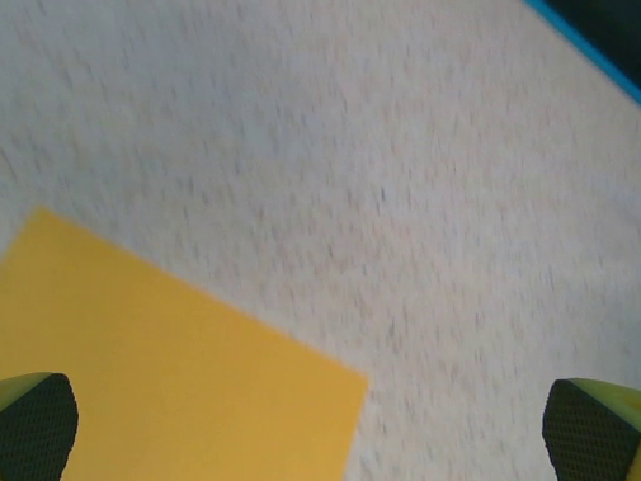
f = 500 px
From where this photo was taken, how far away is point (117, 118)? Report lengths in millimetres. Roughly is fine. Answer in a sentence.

I'd say 231 mm.

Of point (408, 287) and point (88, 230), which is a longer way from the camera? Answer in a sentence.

It would be point (408, 287).

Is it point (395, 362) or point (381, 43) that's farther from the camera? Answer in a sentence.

Point (381, 43) sits farther back.

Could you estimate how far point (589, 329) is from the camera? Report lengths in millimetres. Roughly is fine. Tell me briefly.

Looks like 407 mm.

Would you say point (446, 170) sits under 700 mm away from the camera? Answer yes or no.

Yes

